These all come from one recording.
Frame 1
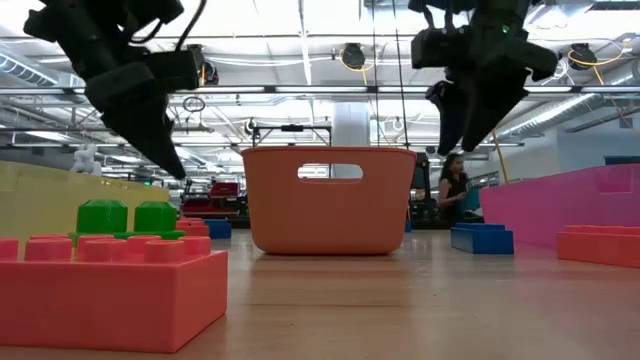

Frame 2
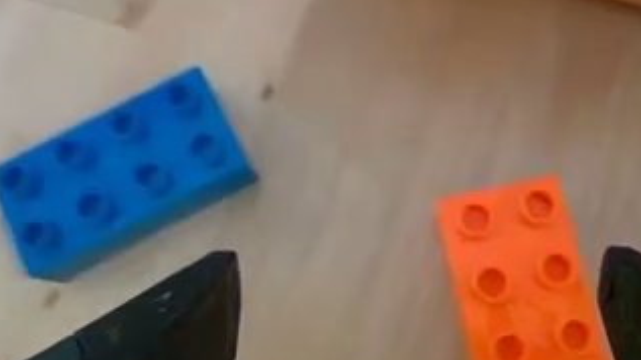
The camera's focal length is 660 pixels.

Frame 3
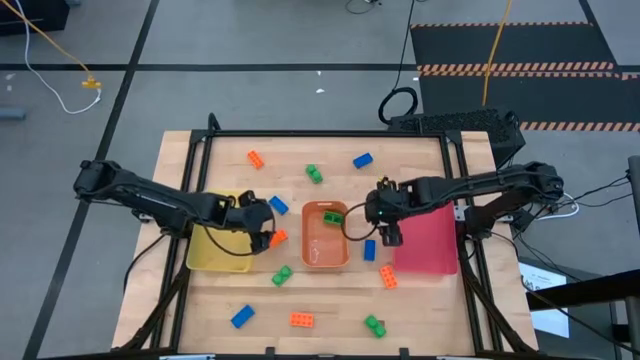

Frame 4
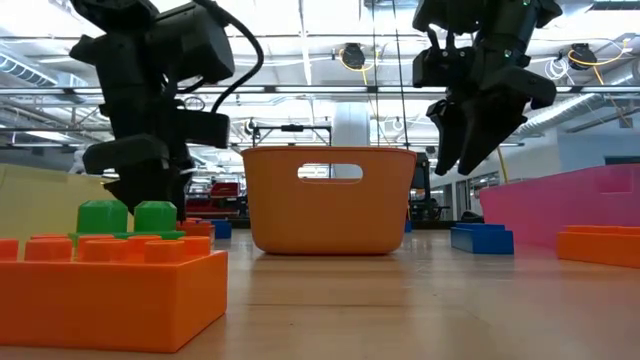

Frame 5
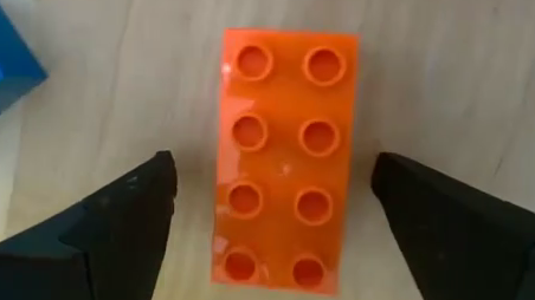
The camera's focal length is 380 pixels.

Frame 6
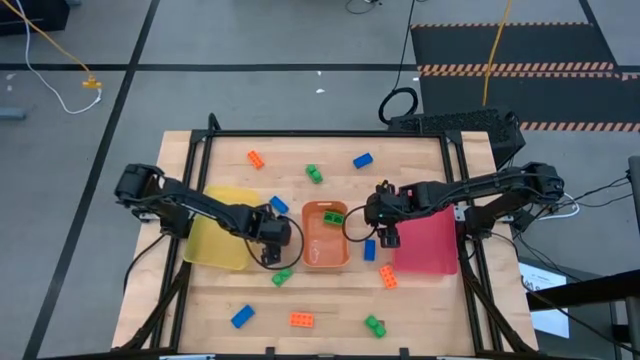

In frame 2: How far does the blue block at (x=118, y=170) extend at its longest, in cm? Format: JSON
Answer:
{"answer_cm": 6.1}
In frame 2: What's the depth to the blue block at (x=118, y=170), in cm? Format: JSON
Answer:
{"answer_cm": 17.0}
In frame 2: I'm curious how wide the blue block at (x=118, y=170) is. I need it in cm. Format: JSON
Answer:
{"answer_cm": 3.4}
